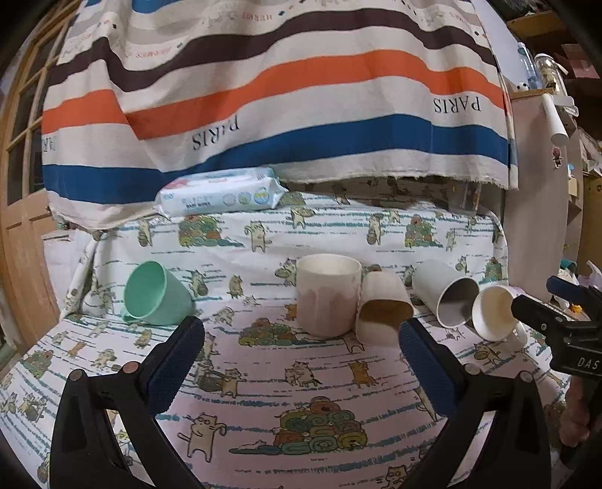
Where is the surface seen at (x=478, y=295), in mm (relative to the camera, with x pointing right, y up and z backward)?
(253, -62, -251)

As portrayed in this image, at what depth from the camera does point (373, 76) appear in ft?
1.004

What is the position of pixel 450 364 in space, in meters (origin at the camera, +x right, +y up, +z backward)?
(0.055, -0.041, -0.064)

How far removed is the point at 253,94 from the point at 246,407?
1.536ft

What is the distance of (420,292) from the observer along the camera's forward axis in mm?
336

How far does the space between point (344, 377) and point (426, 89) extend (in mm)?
493

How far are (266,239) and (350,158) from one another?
20.9 centimetres

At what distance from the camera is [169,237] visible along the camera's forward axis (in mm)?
334

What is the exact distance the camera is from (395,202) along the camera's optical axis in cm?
46.5

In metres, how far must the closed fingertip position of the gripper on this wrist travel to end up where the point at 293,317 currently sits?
0.206

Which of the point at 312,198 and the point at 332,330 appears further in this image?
the point at 312,198

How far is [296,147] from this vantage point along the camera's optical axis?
0.386 m

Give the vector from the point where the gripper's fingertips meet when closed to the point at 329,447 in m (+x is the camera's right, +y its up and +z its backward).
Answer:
(0.023, -0.119, -0.001)

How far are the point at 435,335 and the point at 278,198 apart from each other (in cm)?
31.1

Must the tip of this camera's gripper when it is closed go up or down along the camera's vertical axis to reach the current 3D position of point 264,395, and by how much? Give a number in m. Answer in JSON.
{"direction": "down", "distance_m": 0.103}

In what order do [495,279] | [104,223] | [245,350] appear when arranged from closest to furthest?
[245,350] → [104,223] → [495,279]

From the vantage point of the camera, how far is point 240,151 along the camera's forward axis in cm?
39.9

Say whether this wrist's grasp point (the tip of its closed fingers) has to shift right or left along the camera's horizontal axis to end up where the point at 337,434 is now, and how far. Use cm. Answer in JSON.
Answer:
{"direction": "right", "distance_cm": 3.1}

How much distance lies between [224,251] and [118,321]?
0.731 feet

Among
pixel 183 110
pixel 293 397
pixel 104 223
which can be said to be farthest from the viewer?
pixel 183 110

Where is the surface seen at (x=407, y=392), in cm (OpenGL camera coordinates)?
(10.7, -14.0, -17.9)

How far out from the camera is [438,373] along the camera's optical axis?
65 millimetres

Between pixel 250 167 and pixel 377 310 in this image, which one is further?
pixel 250 167

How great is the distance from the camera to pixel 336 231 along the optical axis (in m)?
0.369

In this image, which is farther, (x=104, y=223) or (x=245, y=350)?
(x=104, y=223)

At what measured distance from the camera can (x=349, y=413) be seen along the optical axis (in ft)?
0.540

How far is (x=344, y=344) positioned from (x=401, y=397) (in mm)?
105
